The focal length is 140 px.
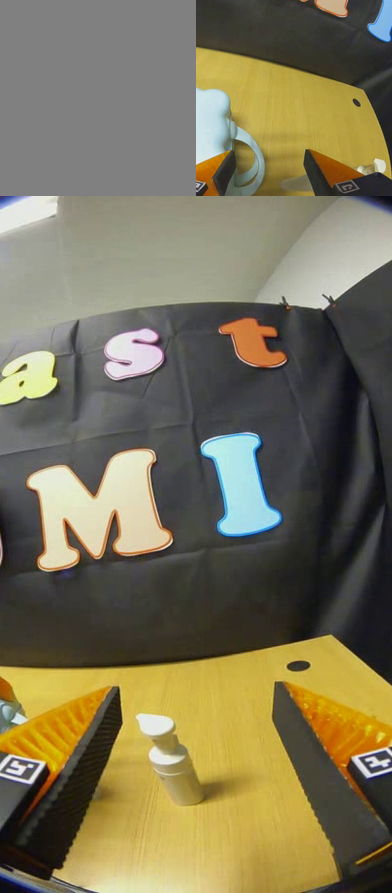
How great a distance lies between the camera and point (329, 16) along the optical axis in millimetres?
439

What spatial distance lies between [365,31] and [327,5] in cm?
22.4

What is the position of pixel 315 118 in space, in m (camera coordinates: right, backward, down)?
(0.091, -0.548, 0.096)

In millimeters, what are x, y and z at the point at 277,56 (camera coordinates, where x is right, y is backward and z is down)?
(-72, -596, -216)

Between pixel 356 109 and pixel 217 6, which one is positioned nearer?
pixel 217 6

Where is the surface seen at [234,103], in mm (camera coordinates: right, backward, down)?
(-211, -447, 21)

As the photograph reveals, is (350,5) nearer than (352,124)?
Yes

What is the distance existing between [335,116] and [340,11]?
51.8 cm

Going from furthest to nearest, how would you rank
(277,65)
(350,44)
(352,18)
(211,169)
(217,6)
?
(277,65), (350,44), (352,18), (217,6), (211,169)

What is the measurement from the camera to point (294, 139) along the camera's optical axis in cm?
43.8

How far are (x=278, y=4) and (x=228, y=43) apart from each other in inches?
11.78

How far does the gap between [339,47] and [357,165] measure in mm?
574

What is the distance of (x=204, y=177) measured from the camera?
72 millimetres

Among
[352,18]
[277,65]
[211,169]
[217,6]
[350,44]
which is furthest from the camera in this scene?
[277,65]

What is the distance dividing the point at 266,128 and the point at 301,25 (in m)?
0.46

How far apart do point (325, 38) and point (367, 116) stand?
1.775ft

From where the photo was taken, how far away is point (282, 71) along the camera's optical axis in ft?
2.28

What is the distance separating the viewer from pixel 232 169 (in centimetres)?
12.0

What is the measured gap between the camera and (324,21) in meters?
0.46

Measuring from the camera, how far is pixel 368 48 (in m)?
0.55

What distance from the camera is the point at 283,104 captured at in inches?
20.92

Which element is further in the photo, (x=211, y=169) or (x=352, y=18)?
(x=352, y=18)

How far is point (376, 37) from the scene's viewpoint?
504 mm
